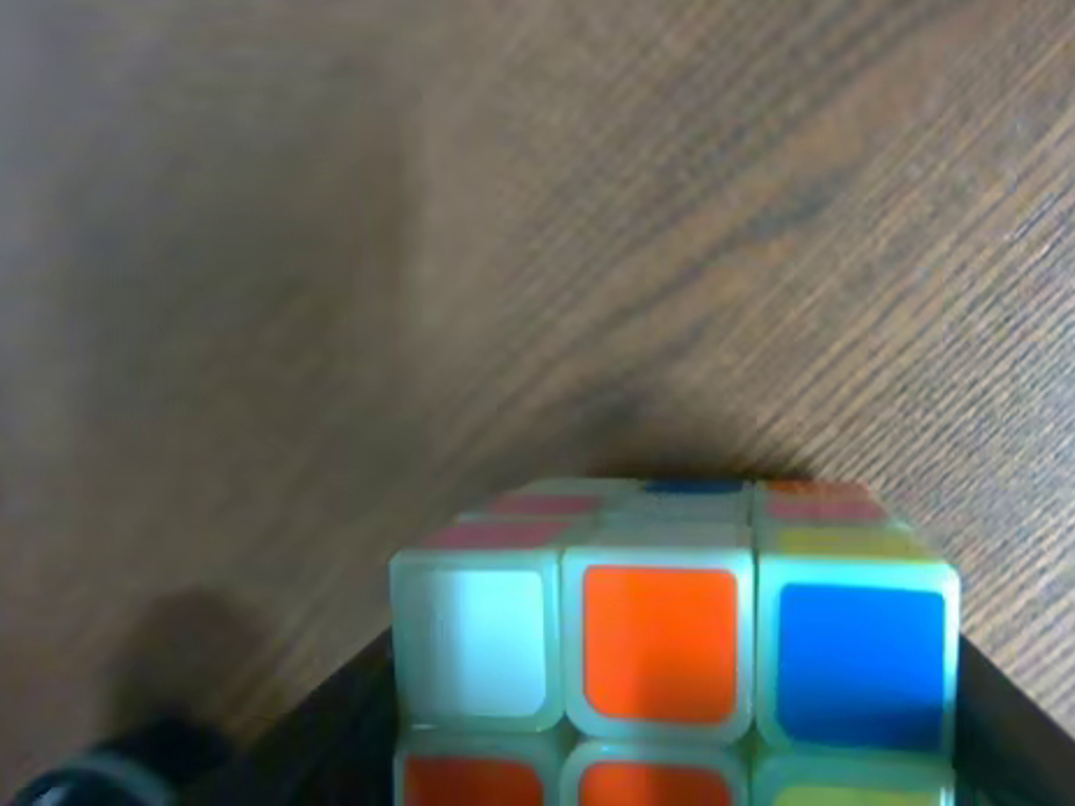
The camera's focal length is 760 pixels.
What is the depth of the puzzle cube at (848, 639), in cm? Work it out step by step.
Actual span ≈ 1.8 cm
Endpoints: (758, 635), (957, 645)
Apparent span = √((957 − 758)² + (645 − 635)²) = 199 px
Depth = focal length × actual span / apparent span = 760 × 1.8 / 199 = 6.9 cm
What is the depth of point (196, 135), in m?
0.164
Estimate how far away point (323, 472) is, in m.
0.159
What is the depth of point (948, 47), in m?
0.128
